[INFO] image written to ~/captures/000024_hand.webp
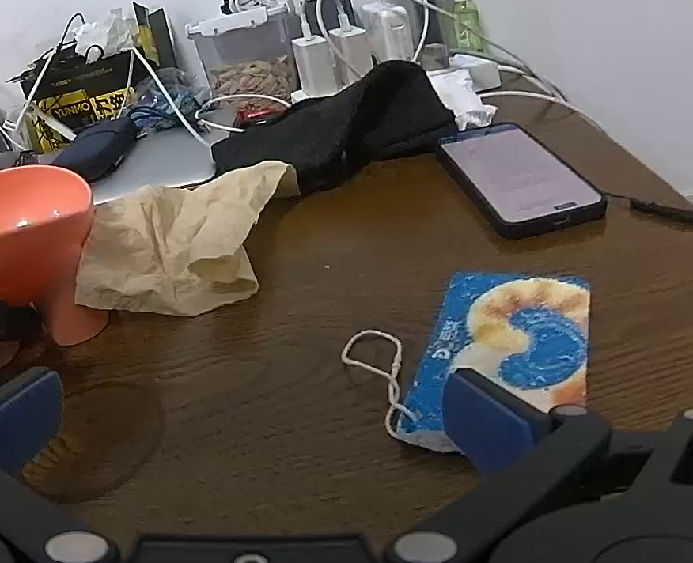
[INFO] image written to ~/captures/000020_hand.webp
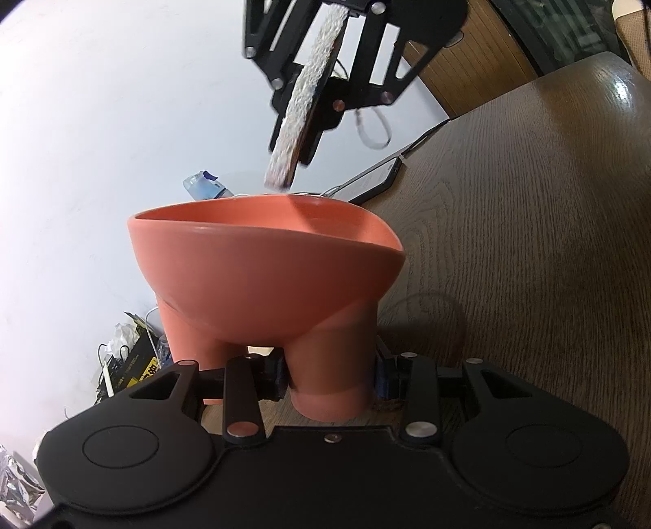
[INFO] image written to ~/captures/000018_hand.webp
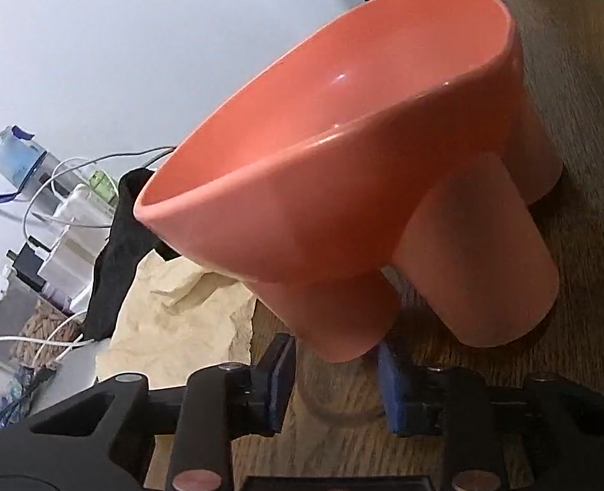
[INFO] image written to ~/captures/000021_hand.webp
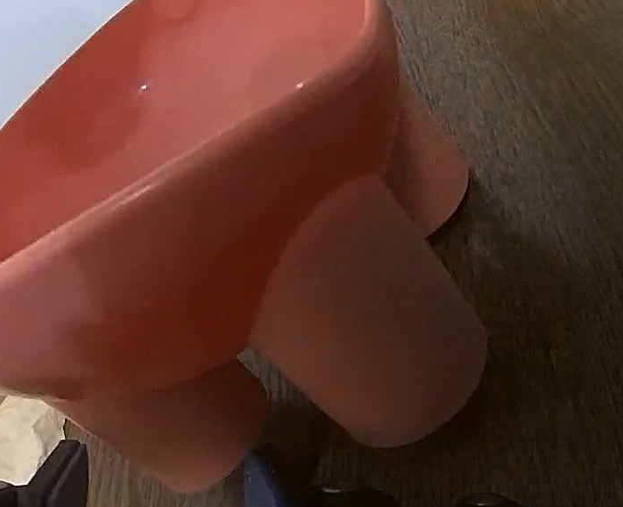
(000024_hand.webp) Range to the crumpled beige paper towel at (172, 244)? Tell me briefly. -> Approximately 35.7 cm.
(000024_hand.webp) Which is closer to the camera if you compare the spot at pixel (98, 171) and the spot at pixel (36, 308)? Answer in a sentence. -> The spot at pixel (36, 308) is in front.
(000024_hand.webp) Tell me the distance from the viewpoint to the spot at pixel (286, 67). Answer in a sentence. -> The depth is 62.5 cm.
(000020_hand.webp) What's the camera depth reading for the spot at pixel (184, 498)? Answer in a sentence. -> Its depth is about 3.5 cm.
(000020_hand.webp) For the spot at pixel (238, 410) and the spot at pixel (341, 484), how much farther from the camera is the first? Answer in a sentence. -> The spot at pixel (238, 410) is farther by 2.4 cm.
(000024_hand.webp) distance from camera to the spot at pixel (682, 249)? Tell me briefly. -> 27.6 cm or so.
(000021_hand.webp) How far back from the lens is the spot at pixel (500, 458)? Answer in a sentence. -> It's roughly 14.2 cm from the lens.
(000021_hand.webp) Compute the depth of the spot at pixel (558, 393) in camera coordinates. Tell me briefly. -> About 14.4 cm.
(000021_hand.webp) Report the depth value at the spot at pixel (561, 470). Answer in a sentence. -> It's 13.2 cm away.
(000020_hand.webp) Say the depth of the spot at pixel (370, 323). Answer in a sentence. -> Its depth is about 10.2 cm.
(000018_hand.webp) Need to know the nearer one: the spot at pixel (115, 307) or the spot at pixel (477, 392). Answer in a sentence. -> The spot at pixel (477, 392) is nearer the lens.
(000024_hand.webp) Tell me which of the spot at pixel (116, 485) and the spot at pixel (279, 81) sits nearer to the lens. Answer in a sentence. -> It looks like the spot at pixel (116, 485) is nearer.
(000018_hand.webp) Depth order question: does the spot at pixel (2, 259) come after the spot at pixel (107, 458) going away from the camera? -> yes
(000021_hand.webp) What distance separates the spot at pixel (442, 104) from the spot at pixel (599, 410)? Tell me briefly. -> Close to 13.2 cm.
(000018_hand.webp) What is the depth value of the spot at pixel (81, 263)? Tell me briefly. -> Approximately 57.6 cm.
